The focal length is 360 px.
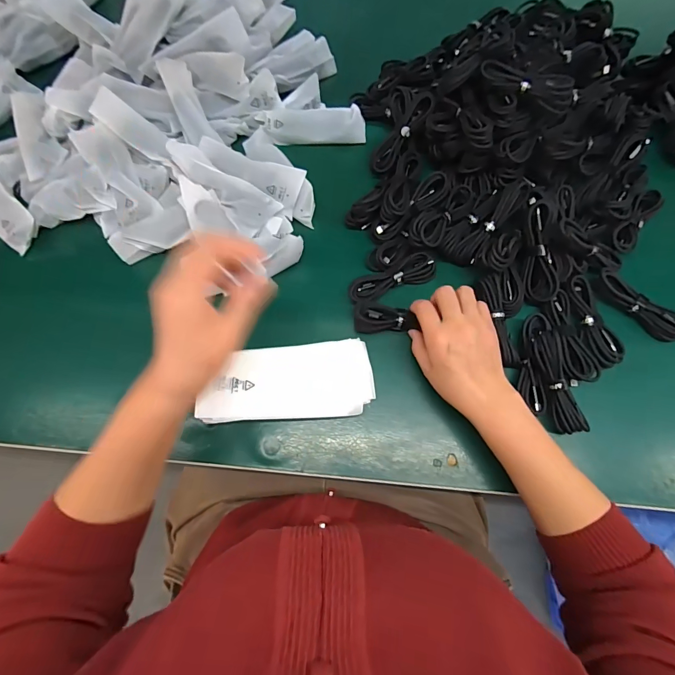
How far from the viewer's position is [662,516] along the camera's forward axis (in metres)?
1.03

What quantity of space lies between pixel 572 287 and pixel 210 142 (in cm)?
49.0

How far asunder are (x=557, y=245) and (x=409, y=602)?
39.3cm

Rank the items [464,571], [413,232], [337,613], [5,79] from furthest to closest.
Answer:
[5,79], [413,232], [464,571], [337,613]

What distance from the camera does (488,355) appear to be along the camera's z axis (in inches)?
14.00

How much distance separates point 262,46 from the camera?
0.55m

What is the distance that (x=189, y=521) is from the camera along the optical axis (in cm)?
45.8

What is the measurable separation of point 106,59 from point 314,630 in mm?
694

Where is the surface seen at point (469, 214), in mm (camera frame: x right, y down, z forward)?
(166, -155, 454)

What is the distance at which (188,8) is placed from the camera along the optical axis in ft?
1.69

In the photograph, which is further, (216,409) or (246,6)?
(246,6)

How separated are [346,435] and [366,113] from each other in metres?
0.46

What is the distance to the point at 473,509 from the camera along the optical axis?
0.49m

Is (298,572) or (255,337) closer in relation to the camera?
(298,572)

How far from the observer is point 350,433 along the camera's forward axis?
400 millimetres

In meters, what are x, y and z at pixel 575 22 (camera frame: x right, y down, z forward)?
(0.321, -0.425, 0.486)

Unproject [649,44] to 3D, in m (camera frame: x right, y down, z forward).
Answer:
(0.516, -0.484, 0.597)

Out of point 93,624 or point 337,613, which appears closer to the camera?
point 337,613

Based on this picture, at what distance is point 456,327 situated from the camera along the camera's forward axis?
0.36 m

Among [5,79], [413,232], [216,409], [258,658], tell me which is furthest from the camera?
[5,79]

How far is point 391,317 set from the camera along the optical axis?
1.384 feet

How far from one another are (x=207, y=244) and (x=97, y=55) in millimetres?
460

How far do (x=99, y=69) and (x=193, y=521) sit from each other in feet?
2.02
